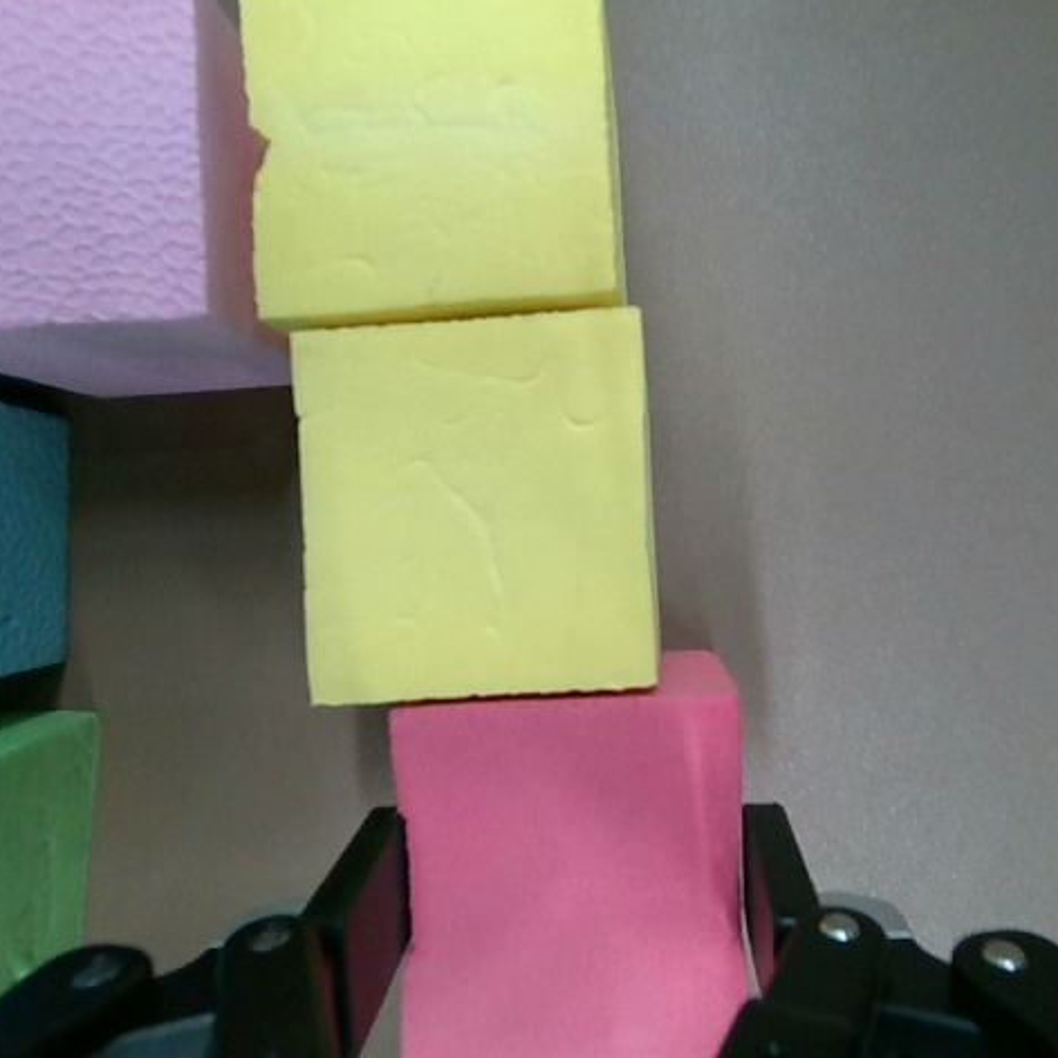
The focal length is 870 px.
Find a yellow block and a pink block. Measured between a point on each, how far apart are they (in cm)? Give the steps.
Yellow block: at (438, 182), depth ~ 14.7 cm
Pink block: at (572, 823), depth ~ 14.7 cm
Difference in the image plane ~ 11.1 cm
Depth difference = 14.7 - 14.7 = 0.0 cm
Distance = sqrt(difference in the image plane**2 + depth difference**2) = sqrt(11.1**2 + 0.0**2) = 11.1 cm
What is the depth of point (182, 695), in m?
0.20
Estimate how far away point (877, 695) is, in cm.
20.2
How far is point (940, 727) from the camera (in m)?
0.20
